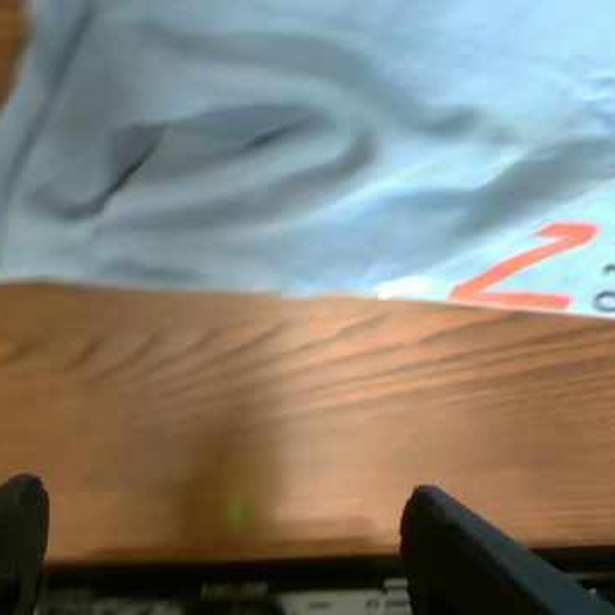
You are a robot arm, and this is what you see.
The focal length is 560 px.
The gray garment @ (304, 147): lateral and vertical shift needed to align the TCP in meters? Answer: 0.029 m right and 0.035 m up, roughly.
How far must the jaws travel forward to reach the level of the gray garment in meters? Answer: Roughly 0.144 m.
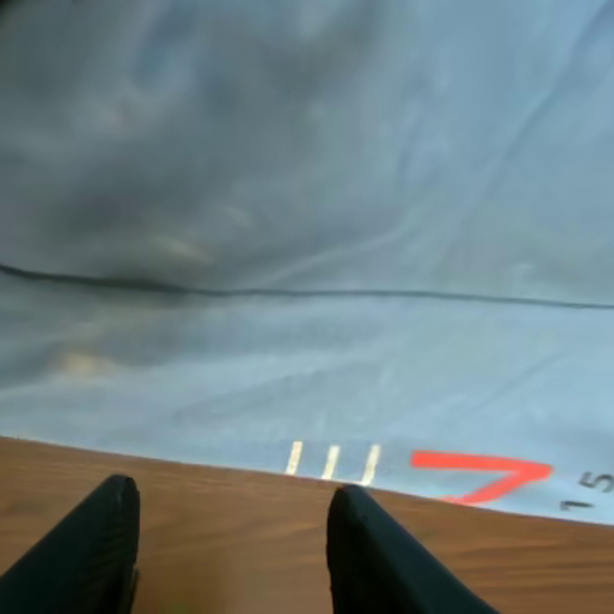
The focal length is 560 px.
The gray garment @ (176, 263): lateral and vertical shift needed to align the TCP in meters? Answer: 0.017 m left and 0.015 m up, roughly.
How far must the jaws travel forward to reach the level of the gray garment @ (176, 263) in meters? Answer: Roughly 0.075 m.
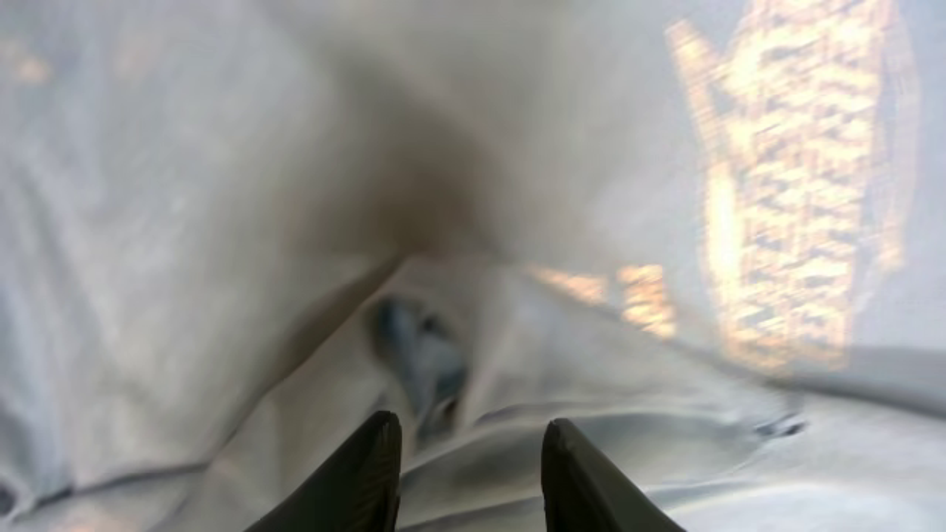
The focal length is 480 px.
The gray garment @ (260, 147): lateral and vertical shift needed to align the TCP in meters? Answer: 0.059 m left and 0.044 m up, roughly.
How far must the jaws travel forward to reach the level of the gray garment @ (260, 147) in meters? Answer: Roughly 0.063 m.
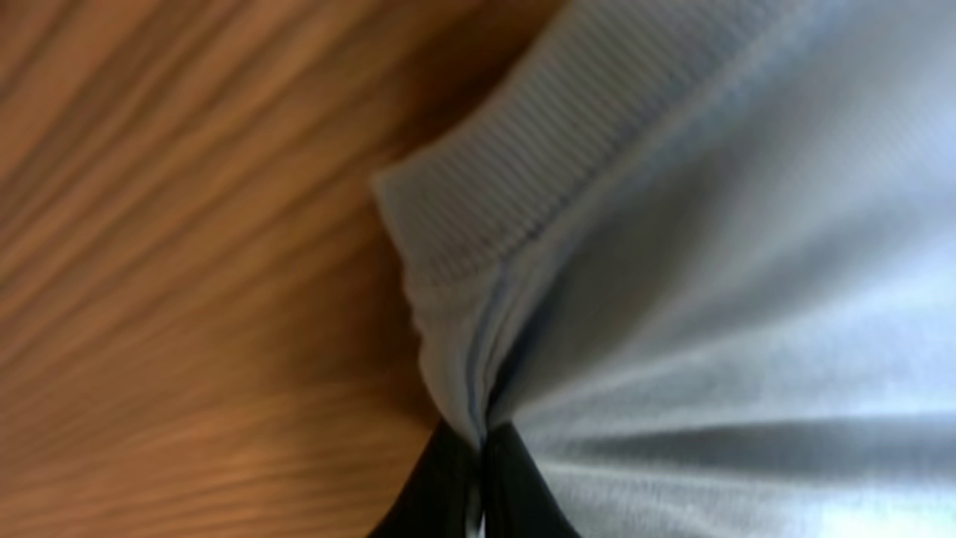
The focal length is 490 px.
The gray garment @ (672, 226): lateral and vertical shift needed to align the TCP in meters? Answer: 0.031 m right and 0.045 m up, roughly.
